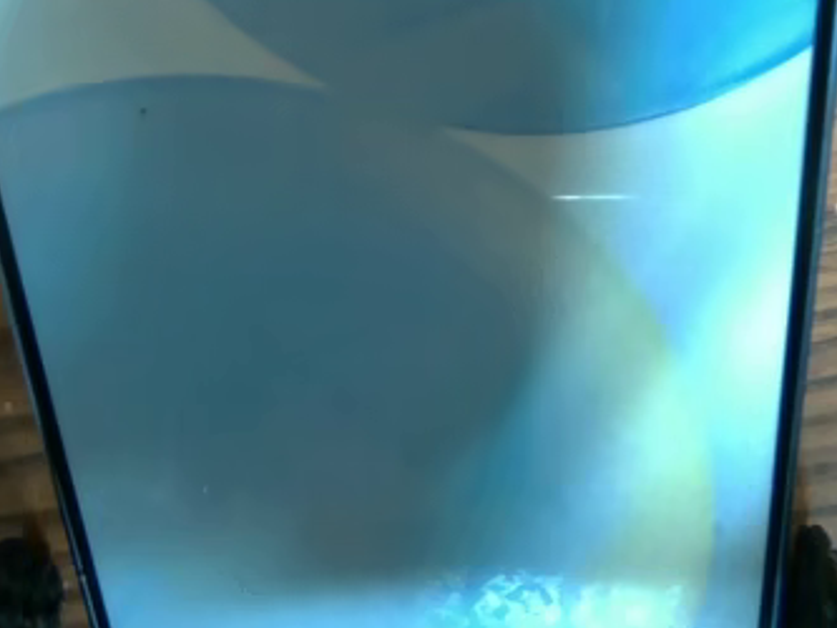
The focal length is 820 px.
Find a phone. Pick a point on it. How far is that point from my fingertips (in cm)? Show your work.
Where the fingertips would meet: pixel (419, 584), depth ≈ 9.5 cm
Phone: pixel (393, 101), depth ≈ 7.2 cm
Ahead = object depth − fingertip depth = 7.2 − 9.5 = -2.3 cm
Right of the fingertips ≈ -0.2 cm
Down from the fingertips ≈ -5.1 cm
Distance = √(ahead² + right² + down²) = √((-2.3)² + (-0.2)² + (-5.1)²) = 5.6 cm
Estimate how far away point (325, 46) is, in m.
0.07
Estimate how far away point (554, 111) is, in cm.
7.2
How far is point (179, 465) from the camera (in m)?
0.08
